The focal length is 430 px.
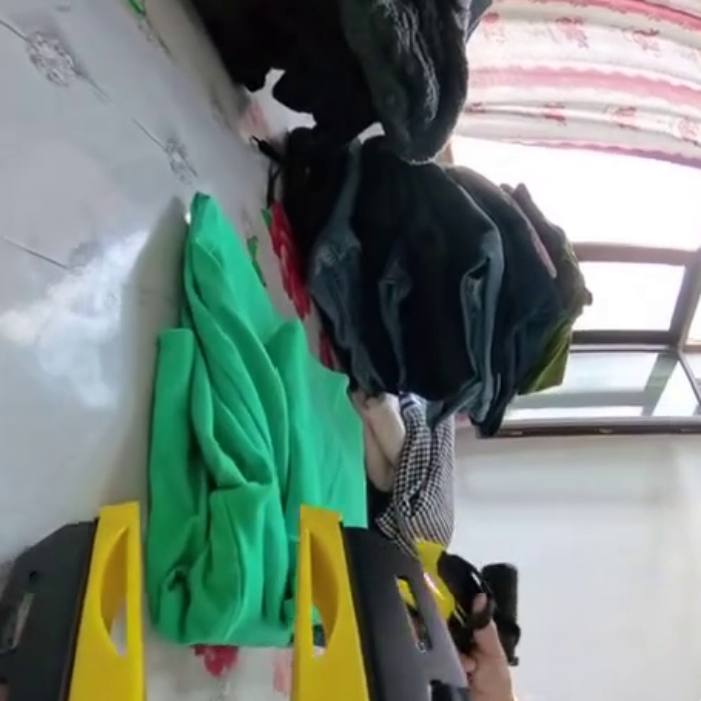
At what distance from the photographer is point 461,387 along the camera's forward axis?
2.549 ft

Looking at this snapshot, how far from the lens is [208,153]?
1.306 ft

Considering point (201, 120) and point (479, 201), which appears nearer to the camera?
point (201, 120)

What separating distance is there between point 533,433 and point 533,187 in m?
1.512

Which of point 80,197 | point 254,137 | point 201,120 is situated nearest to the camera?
point 80,197

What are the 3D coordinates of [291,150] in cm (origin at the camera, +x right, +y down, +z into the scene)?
(-7.9, -34.5, 73.1)

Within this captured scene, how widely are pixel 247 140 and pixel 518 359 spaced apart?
0.524 m

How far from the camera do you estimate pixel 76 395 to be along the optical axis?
0.548 feet

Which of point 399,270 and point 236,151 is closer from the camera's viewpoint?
point 236,151

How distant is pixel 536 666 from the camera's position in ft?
6.561

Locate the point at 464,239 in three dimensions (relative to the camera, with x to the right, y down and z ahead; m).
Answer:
(0.167, -0.166, 0.650)

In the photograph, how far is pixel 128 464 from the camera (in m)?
0.190

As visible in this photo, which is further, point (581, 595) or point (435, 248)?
point (581, 595)

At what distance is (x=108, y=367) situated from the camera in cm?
19.5

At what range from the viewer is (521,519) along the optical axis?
2586mm

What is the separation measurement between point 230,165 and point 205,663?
1.510ft

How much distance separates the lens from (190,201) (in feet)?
1.101

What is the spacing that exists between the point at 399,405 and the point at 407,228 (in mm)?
483

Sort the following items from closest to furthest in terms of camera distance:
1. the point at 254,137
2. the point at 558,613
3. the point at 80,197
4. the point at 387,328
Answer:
1. the point at 80,197
2. the point at 254,137
3. the point at 387,328
4. the point at 558,613

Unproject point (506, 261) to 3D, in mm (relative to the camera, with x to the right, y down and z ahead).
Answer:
(232, -142, 660)

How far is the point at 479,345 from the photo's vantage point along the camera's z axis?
2.334 feet

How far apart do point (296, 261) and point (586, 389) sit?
2853 mm

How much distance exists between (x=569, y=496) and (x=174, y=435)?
2988 mm
